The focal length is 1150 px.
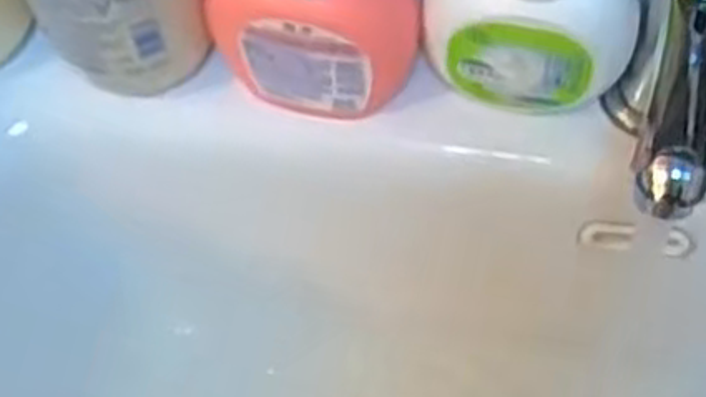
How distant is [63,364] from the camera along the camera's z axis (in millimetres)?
588

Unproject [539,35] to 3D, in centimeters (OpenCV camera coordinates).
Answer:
(7.9, -6.9, 48.7)

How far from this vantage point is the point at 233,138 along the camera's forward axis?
0.60 meters

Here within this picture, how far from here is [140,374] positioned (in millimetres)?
600

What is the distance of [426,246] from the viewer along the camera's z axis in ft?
2.01

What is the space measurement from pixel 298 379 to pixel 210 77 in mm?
164

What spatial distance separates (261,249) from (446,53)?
0.17 meters

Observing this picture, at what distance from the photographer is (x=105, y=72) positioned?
1.677ft

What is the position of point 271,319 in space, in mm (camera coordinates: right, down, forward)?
(-42, 64, 614)

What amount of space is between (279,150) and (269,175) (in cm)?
1.4

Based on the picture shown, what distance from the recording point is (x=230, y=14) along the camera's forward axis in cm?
50.0

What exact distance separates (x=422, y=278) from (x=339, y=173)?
0.07 m

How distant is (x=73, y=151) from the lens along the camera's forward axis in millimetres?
580

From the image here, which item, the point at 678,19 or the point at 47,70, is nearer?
the point at 678,19

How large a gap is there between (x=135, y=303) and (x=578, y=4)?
10.78 inches

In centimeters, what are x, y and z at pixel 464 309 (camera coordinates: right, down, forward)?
(5.9, 5.9, 60.9)

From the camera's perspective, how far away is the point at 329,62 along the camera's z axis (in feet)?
1.66

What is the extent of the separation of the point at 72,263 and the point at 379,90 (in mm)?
182

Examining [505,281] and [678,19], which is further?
[505,281]

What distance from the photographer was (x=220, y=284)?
61.0 centimetres
